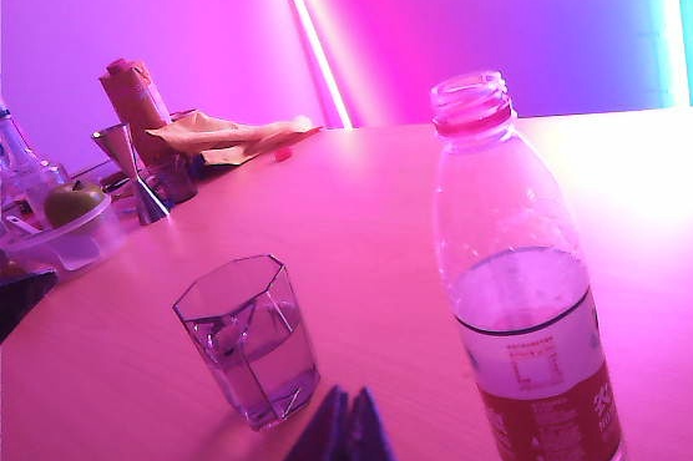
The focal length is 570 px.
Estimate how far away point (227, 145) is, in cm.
109.3
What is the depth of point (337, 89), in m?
2.647
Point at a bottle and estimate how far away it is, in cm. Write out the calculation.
Location: (511, 262)
Endpoints: (452, 308), (585, 271)
Size in the image = sqrt((585 - 452)^2 + (308 - 271)^2) = 138 px
Actual size: about 6.0 cm
Distance from the camera = focal length * actual size / size in the image = 570 * 6.0 / 138 = 24.8 cm
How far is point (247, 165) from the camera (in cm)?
108.9
